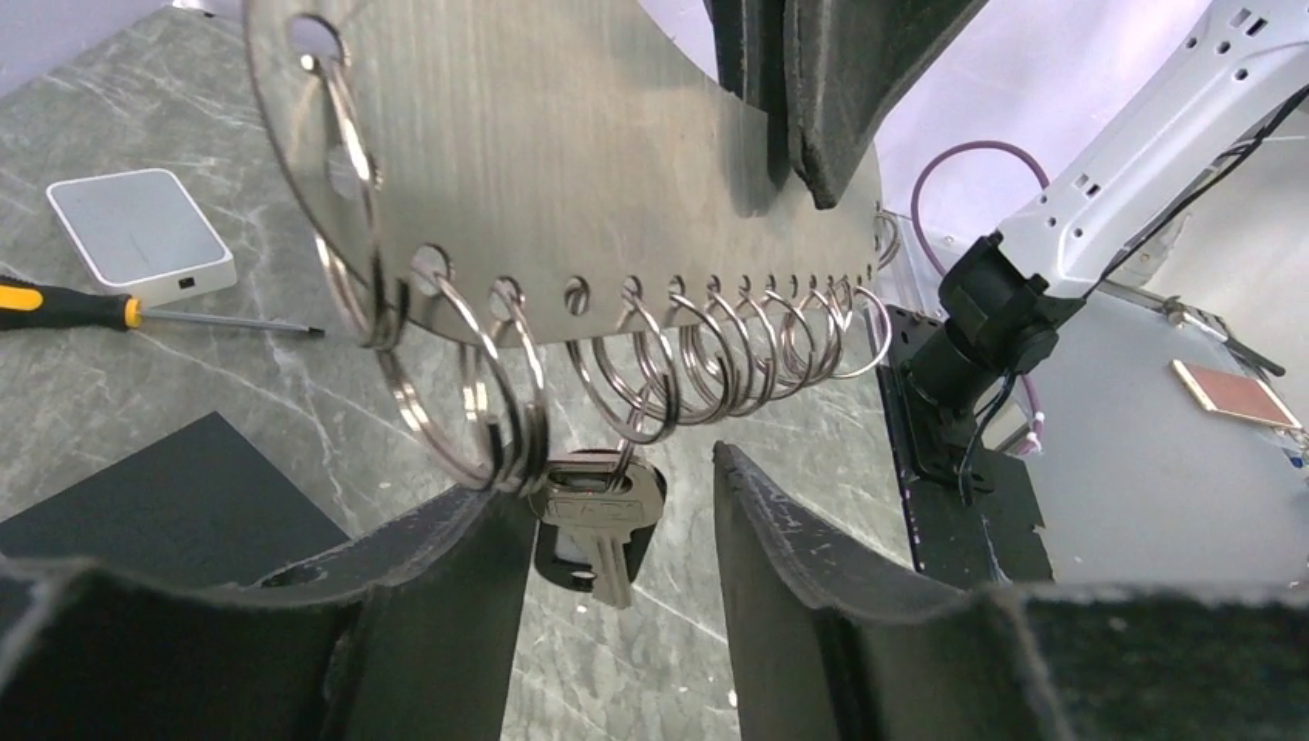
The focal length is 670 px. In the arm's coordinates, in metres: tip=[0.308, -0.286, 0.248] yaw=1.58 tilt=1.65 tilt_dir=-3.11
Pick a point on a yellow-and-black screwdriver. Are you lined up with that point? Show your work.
Yellow-and-black screwdriver: pixel (39, 307)
Going straight down, the gripper lands at: (625, 452)
Error right in the image: about -0.289 m
Error up in the image: about 0.183 m
Image right, in the arm's axes = (cos(yaw), sin(yaw)) = (cos(1.58), sin(1.58)) = (-0.009, 1.000)
Image up, in the arm's axes = (-sin(yaw), cos(yaw)) = (-1.000, -0.009)
Move = error right * image right + error up * image up = -0.289 * (-0.009, 1.000) + 0.183 * (-1.000, -0.009) = (-0.180, -0.291) m
Goal = tip + move = (0.308, -0.286) + (-0.180, -0.291) = (0.128, -0.577) m
Distance to move = sqrt((-0.180)^2 + (-0.291)^2) = 0.342 m
Lined up (within 0.02 m)? 0.342 >= 0.02, so no
